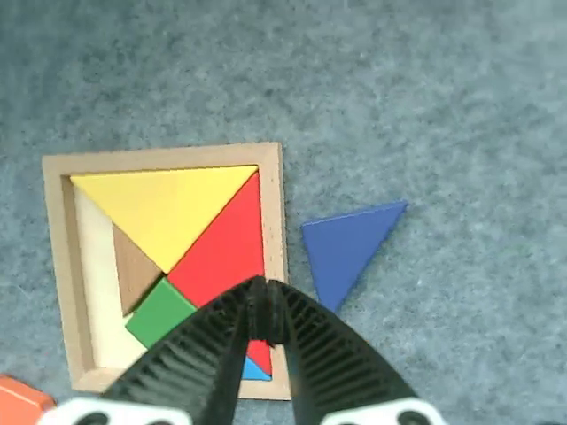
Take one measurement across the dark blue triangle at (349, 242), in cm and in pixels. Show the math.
Real span ~ 2.9 cm
Opposite edges: (316, 220), (372, 258)
Span in the image = sqrt((372 - 316)**2 + (258 - 220)**2) = 68 px
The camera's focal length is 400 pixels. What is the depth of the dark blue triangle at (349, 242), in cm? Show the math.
Depth = focal length * real span / span in the image = 400 * 2.9 / 68 = 17.1 cm
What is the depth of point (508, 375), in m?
0.17
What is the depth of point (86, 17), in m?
0.20
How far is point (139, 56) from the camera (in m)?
0.19
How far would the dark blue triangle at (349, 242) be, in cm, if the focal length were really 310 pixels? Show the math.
Depth = focal length * real span / span in the image = 310 * 2.9 / 68 = 13.2 cm
